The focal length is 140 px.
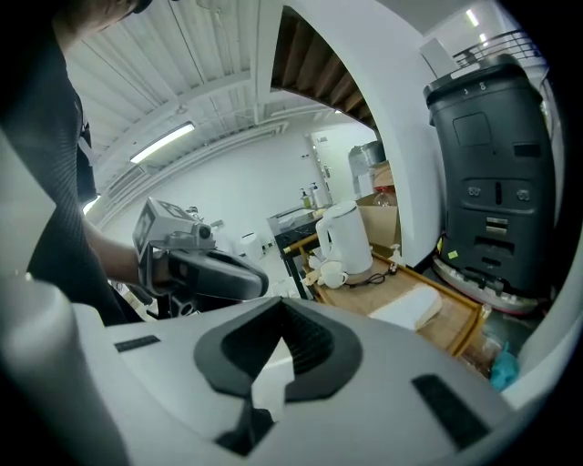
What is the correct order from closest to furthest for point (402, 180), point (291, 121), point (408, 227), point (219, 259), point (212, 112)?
point (219, 259)
point (402, 180)
point (408, 227)
point (212, 112)
point (291, 121)

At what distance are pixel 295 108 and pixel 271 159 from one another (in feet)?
4.00

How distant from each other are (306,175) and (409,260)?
292.7 centimetres

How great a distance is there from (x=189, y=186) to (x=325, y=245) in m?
3.59

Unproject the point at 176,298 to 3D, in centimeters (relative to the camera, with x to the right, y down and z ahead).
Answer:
(-13.3, 7.9, 13.4)

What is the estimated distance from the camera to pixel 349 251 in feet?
1.61

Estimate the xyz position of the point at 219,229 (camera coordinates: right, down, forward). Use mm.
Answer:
(-1536, -83, 3090)

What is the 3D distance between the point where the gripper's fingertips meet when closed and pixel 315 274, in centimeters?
49.0

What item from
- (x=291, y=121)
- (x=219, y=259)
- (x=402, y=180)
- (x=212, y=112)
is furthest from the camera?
(x=291, y=121)

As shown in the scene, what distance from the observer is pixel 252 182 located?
3.03 m

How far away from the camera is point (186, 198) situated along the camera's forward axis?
287.1 cm

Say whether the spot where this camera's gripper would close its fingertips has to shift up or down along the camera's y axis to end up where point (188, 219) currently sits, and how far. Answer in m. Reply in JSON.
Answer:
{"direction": "up", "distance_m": 0.072}

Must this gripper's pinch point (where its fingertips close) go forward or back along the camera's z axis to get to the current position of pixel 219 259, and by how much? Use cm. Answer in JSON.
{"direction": "forward", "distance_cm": 7.4}

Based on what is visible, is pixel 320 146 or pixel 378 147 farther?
pixel 320 146

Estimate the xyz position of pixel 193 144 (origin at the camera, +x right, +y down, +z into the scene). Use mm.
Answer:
(-1992, -1948, 2375)

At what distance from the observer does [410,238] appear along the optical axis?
63.4cm

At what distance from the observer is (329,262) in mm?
523

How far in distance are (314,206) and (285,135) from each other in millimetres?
2758

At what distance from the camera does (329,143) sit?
3.06 meters

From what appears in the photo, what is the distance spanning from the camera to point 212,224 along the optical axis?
304.6cm

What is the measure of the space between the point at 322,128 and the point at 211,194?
3.20 metres

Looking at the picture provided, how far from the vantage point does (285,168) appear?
10.053 feet

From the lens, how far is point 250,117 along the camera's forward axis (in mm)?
2299

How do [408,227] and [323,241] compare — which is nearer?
[323,241]

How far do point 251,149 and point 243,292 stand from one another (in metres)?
3.51

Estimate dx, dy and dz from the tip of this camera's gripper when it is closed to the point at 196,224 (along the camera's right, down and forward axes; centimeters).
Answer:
(-12.0, -6.6, 7.2)
